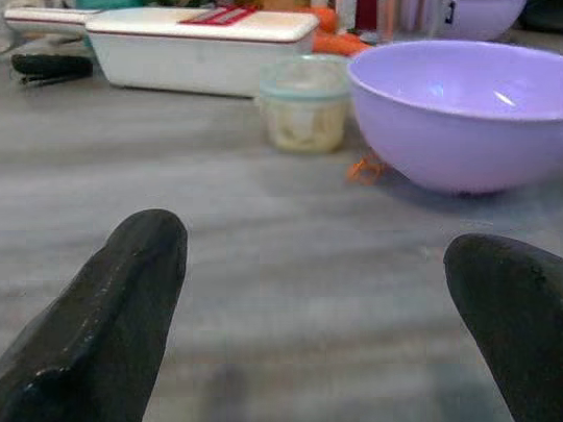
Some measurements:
<question>Does the small lidded tub seen at 306,119 fall at a range of less than 50 cm from the camera?</question>
<answer>Yes.</answer>
<question>Say the depth of the point at 270,157. Answer in centimetres. No need to be exact. Digits only.</question>
<answer>28</answer>
<question>Which is more close to camera, the point at 194,26 or the point at 152,383?</question>
<answer>point at 152,383</answer>
<question>As seen in the photo, which lies farther from the camera: the point at 121,318 or the point at 212,323?</question>
<answer>point at 212,323</answer>
<question>How far back from the lens is the point at 294,40, in centimetres? No need to be exact. Digits only.</question>
<answer>33</answer>
<question>Let me know the depth of the point at 216,216. Answer in centimetres. No need to be exact. Digits only.</question>
<answer>23</answer>
<question>Tell me the distance between the point at 121,318 and the small lidded tub seen at 306,119. Answer in centimetres. No need to be exact. Digits only.</question>
<answer>21</answer>
